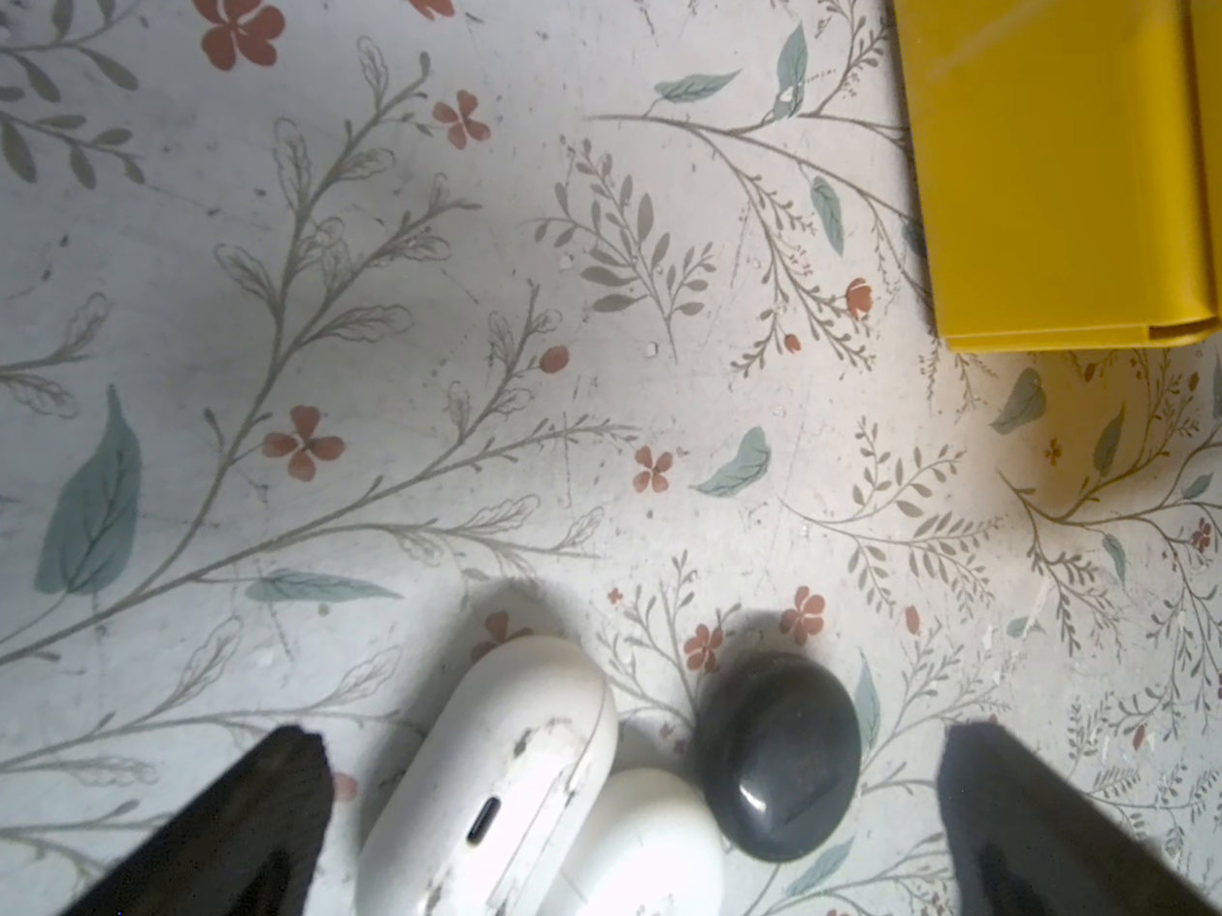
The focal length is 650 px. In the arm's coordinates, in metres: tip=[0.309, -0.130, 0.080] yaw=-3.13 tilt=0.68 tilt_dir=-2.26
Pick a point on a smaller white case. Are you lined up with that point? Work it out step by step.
Smaller white case: at (631, 907)
Going straight down, the gripper lands at: (513, 645)
Gap right in the image ≈ 0.026 m
Gap up in the image ≈ -0.058 m
Image right, in the arm's axes = (cos(yaw), sin(yaw)) = (cos(-3.13), sin(-3.13)) = (-1.000, -0.012)
Image up, in the arm's axes = (-sin(yaw), cos(yaw)) = (0.012, -1.000)
Move = gap right * image right + gap up * image up = 0.026 * (-1.000, -0.012) + (-0.058) * (0.012, -1.000) = (-0.027, 0.058) m
New position = tip + move = (0.309, -0.130) + (-0.027, 0.058) = (0.282, -0.072) m
Distance to move = sqrt((-0.027)^2 + 0.058^2) = 0.064 m
Lined up (within 0.02 m)? 0.064 >= 0.02, so no
